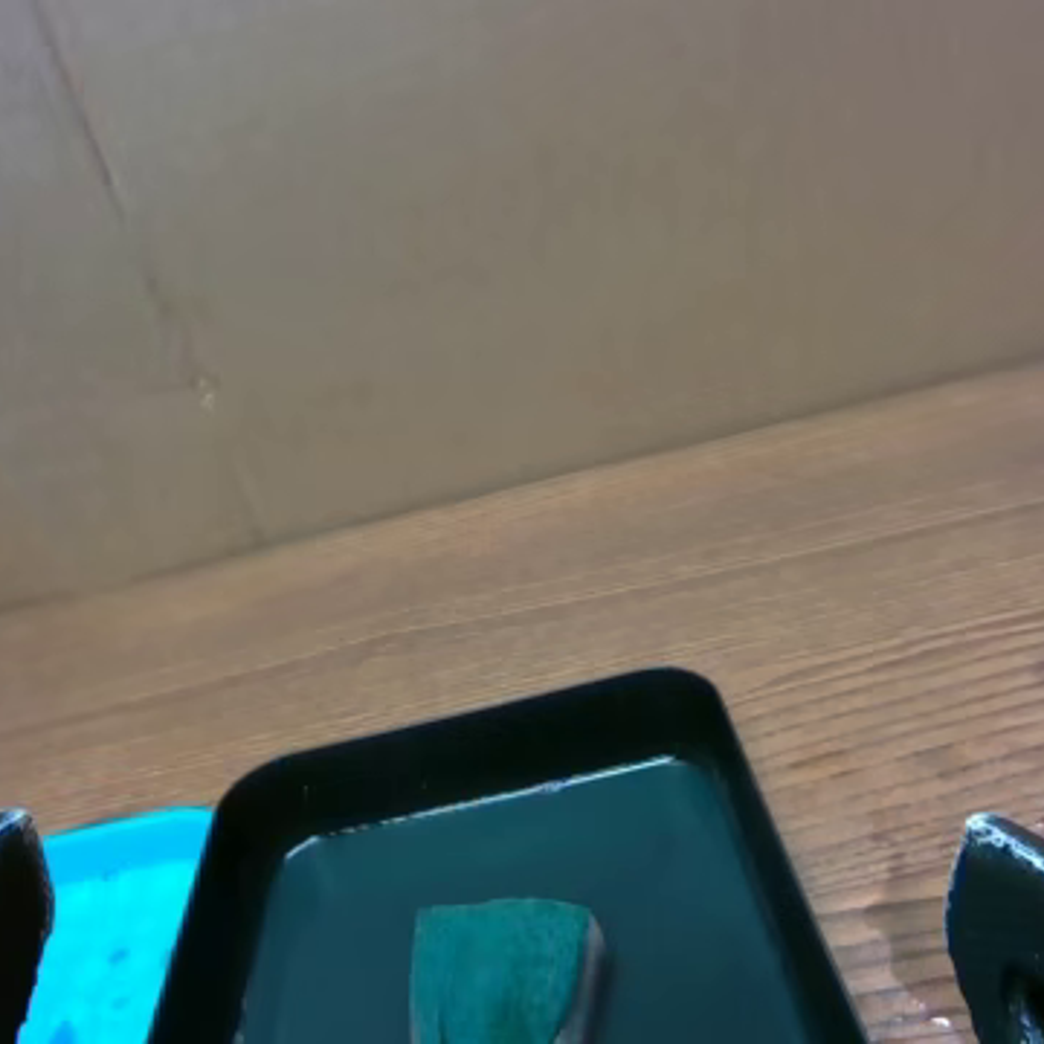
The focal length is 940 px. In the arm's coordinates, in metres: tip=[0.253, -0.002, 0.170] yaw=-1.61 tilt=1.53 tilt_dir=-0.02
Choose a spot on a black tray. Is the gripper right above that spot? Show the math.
Black tray: at (569, 796)
Spot straight below the gripper: below the picture
Gap right in the picture ~ -0.019 m
Gap up in the picture ~ 0.201 m
Picture right, in the arm's axes = (cos(yaw), sin(yaw)) = (cos(-1.61), sin(-1.61)) = (-0.039, -0.999)
Picture up, in the arm's axes = (-sin(yaw), cos(yaw)) = (0.999, -0.039)
Move = gap right * picture right + gap up * picture up = -0.019 * (-0.039, -0.999) + 0.201 * (0.999, -0.039) = (0.202, 0.011) m
New position = tip + move = (0.253, -0.002) + (0.202, 0.011) = (0.455, 0.009) m
Length of the move = sqrt(0.202**2 + 0.011**2) = 0.202 m
Lined up (within 0.02 m)? 0.202 >= 0.02, so no
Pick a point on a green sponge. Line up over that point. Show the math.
Green sponge: at (511, 952)
Spot straight below the gripper: below the picture
Gap right in the picture ~ -0.034 m
Gap up in the picture ~ 0.113 m
Picture right, in the arm's axes = (cos(yaw), sin(yaw)) = (cos(-1.61), sin(-1.61)) = (-0.039, -0.999)
Picture up, in the arm's axes = (-sin(yaw), cos(yaw)) = (0.999, -0.039)
Move = gap right * picture right + gap up * picture up = -0.034 * (-0.039, -0.999) + 0.113 * (0.999, -0.039) = (0.114, 0.030) m
New position = tip + move = (0.253, -0.002) + (0.114, 0.030) = (0.367, 0.028) m
Length of the move = sqrt(0.114**2 + 0.030**2) = 0.118 m
Already lined up (within 0.02 m)? 0.118 >= 0.02, so no
